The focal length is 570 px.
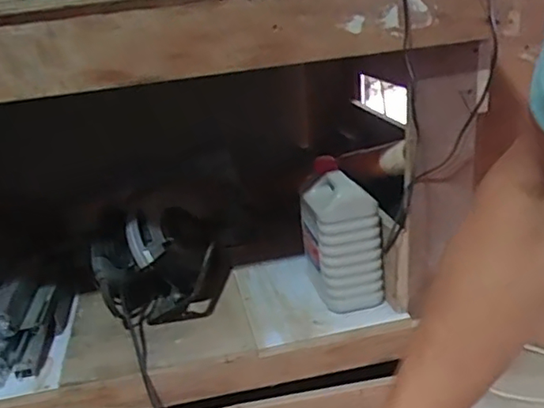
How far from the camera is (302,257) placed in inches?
48.68

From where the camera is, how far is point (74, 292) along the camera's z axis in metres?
1.167

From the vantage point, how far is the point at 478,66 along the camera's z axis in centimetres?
87.0

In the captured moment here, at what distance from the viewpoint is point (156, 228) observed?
1012mm

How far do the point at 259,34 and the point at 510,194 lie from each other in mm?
473

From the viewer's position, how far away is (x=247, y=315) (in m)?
1.047

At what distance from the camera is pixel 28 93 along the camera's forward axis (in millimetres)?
725

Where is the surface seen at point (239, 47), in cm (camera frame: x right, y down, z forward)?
(-4.4, -20.9, 75.6)

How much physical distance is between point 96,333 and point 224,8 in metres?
0.636

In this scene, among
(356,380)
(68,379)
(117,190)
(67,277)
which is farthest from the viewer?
(117,190)

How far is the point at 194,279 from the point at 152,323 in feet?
0.375

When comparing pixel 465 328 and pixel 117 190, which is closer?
pixel 465 328

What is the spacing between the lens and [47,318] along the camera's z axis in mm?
1042

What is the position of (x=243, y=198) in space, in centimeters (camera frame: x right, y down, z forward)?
(-6.8, -1.2, 133.1)

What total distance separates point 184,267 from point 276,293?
0.198m

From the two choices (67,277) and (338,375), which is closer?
(338,375)

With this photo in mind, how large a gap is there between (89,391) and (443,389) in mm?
694

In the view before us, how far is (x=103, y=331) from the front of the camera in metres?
1.035

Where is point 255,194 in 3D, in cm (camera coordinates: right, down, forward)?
(-4.1, -2.2, 135.2)

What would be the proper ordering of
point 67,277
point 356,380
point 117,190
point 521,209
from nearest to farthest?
1. point 521,209
2. point 356,380
3. point 67,277
4. point 117,190

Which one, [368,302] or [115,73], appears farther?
[368,302]

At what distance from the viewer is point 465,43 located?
32.84 inches

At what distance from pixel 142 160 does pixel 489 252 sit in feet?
3.198
